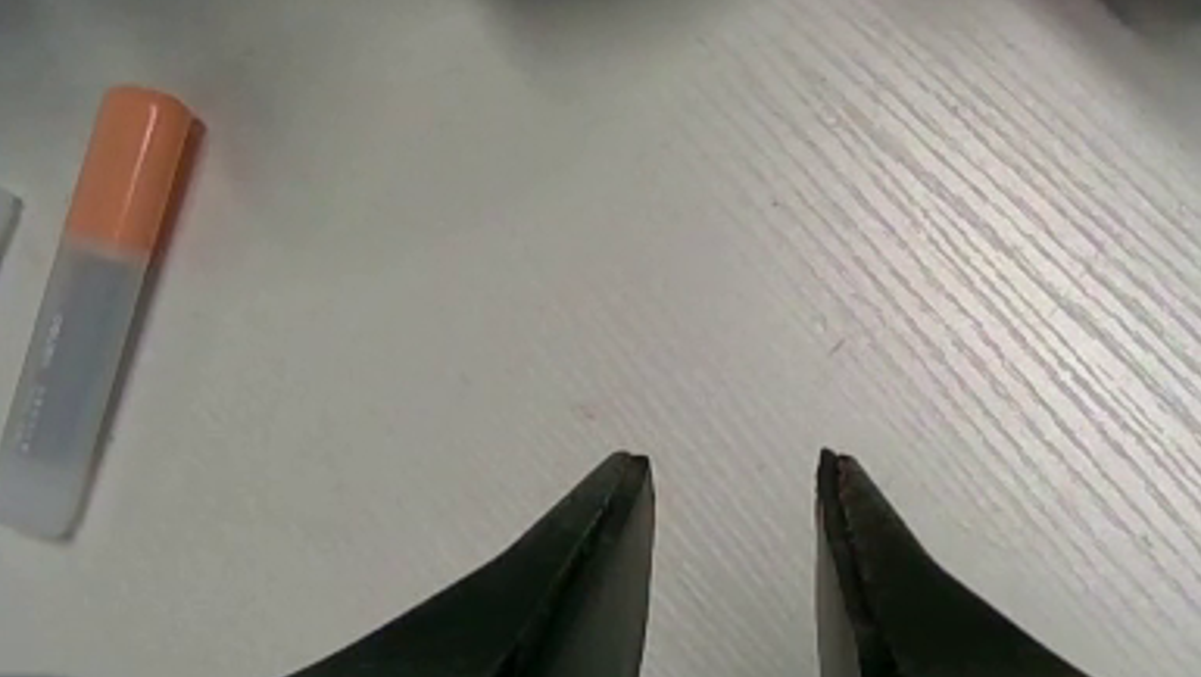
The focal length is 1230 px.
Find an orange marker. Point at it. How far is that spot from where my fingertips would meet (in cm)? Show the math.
Where the fingertips would meet: at (732, 485), depth: about 14.9 cm
Orange marker: at (129, 182), depth: about 31.4 cm
Forward = object depth - fingertip depth = 31.4 - 14.9 = 16.5 cm
Right of the fingertips: about -16.3 cm
Down from the fingertips: about -6.0 cm
Straight-line distance = sqrt(forward^2 + right^2 + down^2) = sqrt(16.5^2 + (-16.3)^2 + (-6.0)^2) = 24.0 cm
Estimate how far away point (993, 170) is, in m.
0.287
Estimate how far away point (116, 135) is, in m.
0.315
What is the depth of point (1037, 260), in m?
0.281
